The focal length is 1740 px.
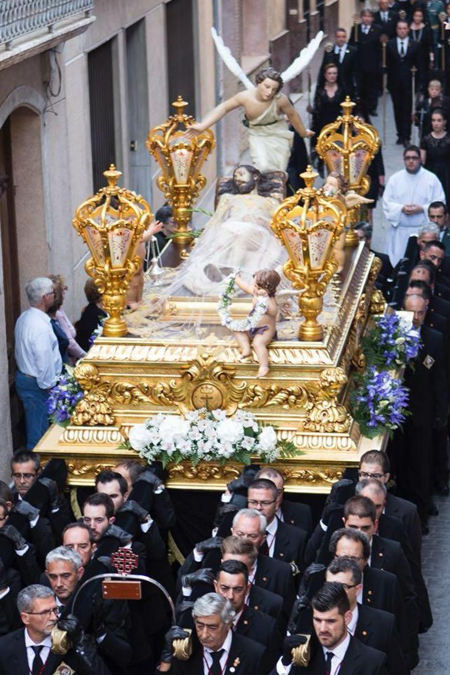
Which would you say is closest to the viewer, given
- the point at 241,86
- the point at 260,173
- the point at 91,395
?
the point at 91,395

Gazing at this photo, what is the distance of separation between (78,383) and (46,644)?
147 inches

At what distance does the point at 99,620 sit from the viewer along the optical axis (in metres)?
7.97

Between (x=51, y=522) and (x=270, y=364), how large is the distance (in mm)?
1795

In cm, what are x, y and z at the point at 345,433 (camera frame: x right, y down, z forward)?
(72, 58, 1049)

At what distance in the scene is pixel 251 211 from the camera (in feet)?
41.2

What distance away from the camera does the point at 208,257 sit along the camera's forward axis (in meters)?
12.0

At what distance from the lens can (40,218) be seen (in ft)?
47.1

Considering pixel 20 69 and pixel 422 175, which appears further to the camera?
pixel 422 175

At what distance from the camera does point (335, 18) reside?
36.2 meters

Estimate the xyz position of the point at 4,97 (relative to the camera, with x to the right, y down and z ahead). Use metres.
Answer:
(-1.67, -1.82, 13.20)

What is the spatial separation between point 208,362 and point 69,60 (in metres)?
5.42

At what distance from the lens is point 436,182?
16710 millimetres

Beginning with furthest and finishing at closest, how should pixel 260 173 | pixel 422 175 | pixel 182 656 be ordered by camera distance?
pixel 422 175 → pixel 260 173 → pixel 182 656

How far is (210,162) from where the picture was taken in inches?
924

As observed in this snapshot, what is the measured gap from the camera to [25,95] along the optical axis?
13.8 m

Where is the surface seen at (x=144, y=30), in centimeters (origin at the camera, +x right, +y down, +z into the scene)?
(-90, -341, 1949)

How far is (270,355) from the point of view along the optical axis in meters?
10.7

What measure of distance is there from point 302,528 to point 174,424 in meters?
1.44

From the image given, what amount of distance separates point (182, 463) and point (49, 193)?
453 cm

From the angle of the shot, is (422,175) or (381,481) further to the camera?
(422,175)

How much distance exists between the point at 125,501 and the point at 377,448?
6.90 ft

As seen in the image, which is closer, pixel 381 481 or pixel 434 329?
pixel 381 481
